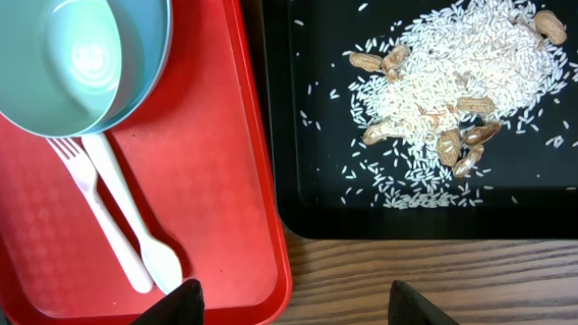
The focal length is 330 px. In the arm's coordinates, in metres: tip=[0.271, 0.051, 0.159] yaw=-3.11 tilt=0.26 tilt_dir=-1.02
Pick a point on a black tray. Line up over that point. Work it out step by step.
Black tray: pixel (555, 212)
Spot straight below the gripper: (323, 176)
Error right in the image: about 0.166 m
Error up in the image: about -0.020 m
Image right, in the arm's axes = (cos(yaw), sin(yaw)) = (cos(-3.11), sin(-3.11)) = (-1.000, -0.032)
Image up, in the arm's axes = (-sin(yaw), cos(yaw)) = (0.032, -1.000)
Move = error right * image right + error up * image up = 0.166 * (-1.000, -0.032) + (-0.020) * (0.032, -1.000) = (-0.167, 0.015) m
New position = tip + move = (0.271, 0.051) + (-0.167, 0.015) = (0.104, 0.066) m
Distance to move = sqrt((-0.167)^2 + 0.015^2) = 0.168 m
Lined up to begin with (within 0.02 m)? 0.168 >= 0.02, so no
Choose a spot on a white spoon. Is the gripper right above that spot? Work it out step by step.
White spoon: pixel (161, 261)
Spot straight below the gripper: (323, 176)
Error right in the image: about -0.140 m
Error up in the image: about -0.081 m
Image right, in the arm's axes = (cos(yaw), sin(yaw)) = (cos(-3.11), sin(-3.11)) = (-1.000, -0.032)
Image up, in the arm's axes = (-sin(yaw), cos(yaw)) = (0.032, -1.000)
Move = error right * image right + error up * image up = -0.140 * (-1.000, -0.032) + (-0.081) * (0.032, -1.000) = (0.137, 0.085) m
New position = tip + move = (0.271, 0.051) + (0.137, 0.085) = (0.408, 0.136) m
Distance to move = sqrt(0.137^2 + 0.085^2) = 0.161 m
Lined up (within 0.02 m)? 0.161 >= 0.02, so no
